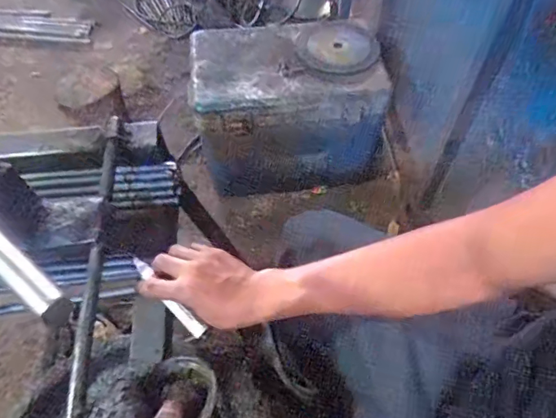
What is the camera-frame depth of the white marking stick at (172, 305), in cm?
49.4
